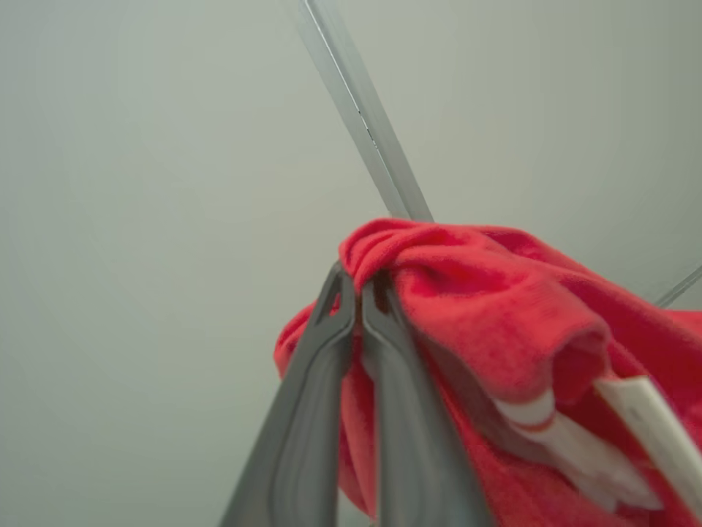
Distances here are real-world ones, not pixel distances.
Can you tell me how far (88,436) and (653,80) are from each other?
1.219 m

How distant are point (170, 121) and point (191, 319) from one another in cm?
30.3

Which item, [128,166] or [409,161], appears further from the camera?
[409,161]

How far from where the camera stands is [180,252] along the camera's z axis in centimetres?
54.2

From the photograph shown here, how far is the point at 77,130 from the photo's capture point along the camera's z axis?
1.572 feet

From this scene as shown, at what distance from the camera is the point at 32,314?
50.7 centimetres

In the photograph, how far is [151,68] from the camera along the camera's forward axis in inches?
19.20

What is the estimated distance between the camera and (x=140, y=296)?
0.539 m

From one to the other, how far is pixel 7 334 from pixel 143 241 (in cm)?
24.2

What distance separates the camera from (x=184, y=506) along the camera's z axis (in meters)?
0.620

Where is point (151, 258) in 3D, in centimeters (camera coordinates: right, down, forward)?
(-30.3, -0.9, 53.4)

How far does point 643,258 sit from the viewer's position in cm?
76.8

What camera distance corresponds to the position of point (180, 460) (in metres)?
0.603

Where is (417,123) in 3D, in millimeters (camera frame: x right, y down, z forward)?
(112, -238, 597)

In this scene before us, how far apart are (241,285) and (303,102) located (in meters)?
0.305

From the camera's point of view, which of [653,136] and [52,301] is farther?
[653,136]

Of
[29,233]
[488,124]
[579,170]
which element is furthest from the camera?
[579,170]
